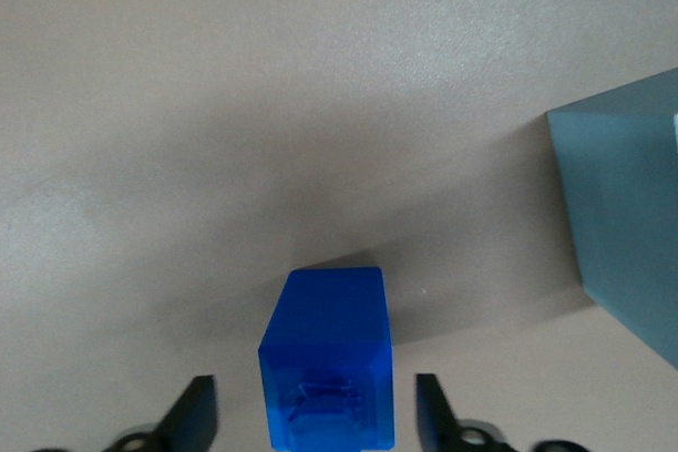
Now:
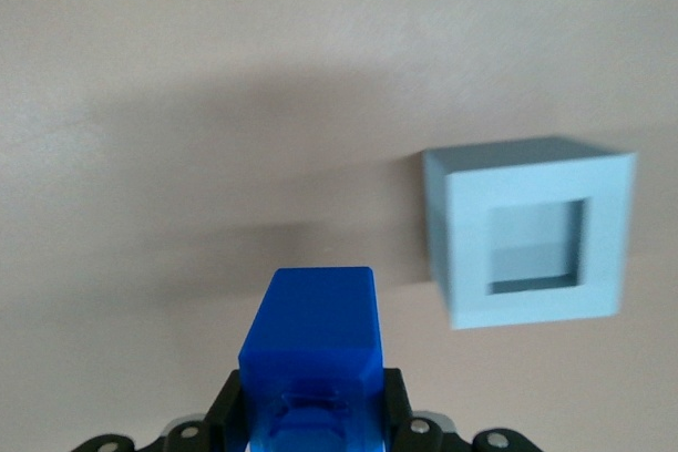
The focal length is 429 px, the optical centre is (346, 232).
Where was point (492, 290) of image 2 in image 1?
out of view
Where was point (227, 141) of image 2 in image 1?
[250, 163]
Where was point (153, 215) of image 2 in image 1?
[169, 290]
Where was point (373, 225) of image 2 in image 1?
[486, 241]
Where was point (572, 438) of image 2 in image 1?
out of view
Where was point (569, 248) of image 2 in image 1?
out of view
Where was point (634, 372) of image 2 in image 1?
out of view
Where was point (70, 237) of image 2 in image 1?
[66, 341]
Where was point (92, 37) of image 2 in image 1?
[35, 57]
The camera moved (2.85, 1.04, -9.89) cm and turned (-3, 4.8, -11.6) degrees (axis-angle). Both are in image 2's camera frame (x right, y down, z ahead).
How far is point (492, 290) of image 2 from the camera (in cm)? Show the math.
Match in image 1: out of view, so can't triangulate
Depth ≈ 23.8 cm
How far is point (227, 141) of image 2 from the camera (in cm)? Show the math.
Match in image 1: (250, 163)
Lens distortion: small
Corrected for the turn = (250, 163) rotated by (3, -4.8, 11.6) degrees = (229, 116)
Disparity in y = 116 − 141 = -25 px
Pixels from centre = 116 − 232 = -116 px
Depth = (focal length × move down − pixels from centre × move ahead) ÷ disparity = (429 × 1.04 − (-116) × (-9.89)) ÷ (-25) = (446.16 − 1147.24) ÷ (-25) = -701.08 ÷ (-25) = 28.0 cm
